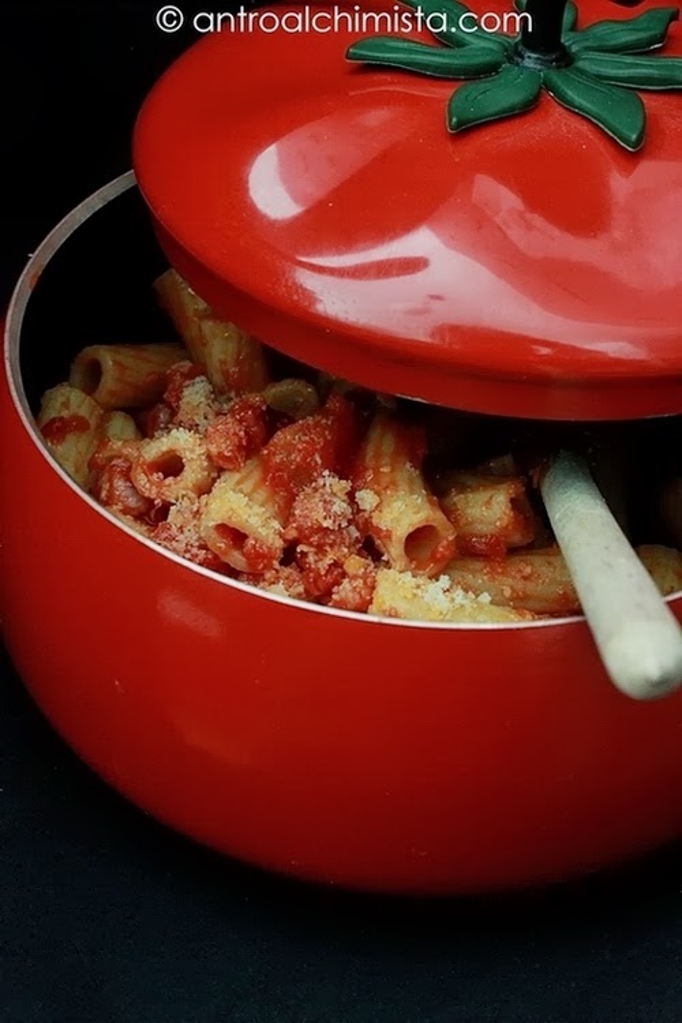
measured depth of the point at x=304, y=490:
581 mm
the green ceramic leaf handle at x=426, y=57 z-depth:
547 mm
the rigatoni pasta tube at x=400, y=501 depth value:
568 mm
3D distance between the rigatoni pasta tube at x=400, y=501 and the point at x=624, y=611:
106 mm
the point at x=624, y=611 camera depth:
476 mm
the point at x=193, y=486 camera depth:
590 mm
distance from camera to the point at x=317, y=7:
600 mm
